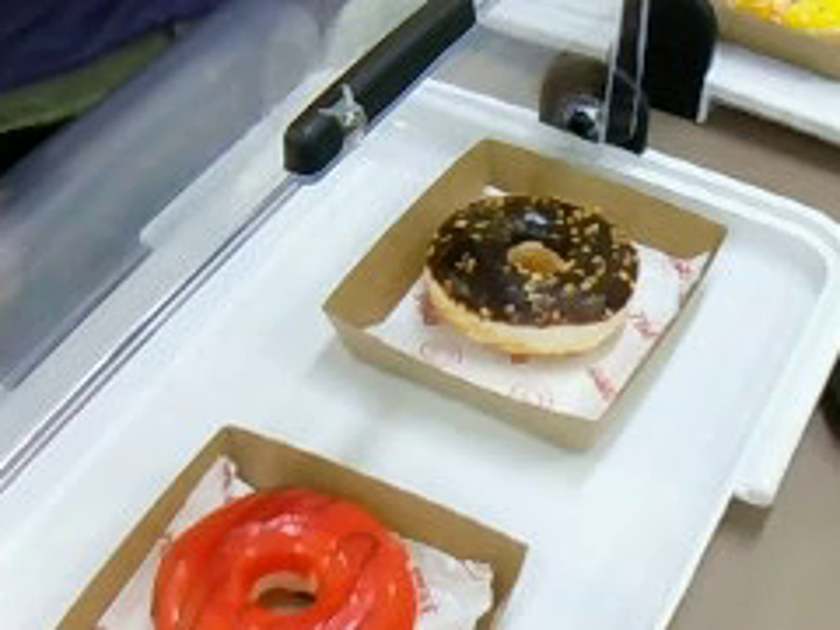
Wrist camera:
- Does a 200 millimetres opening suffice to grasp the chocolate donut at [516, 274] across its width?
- Yes
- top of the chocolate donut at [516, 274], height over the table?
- 36 millimetres
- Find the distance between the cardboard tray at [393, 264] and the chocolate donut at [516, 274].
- 54 millimetres
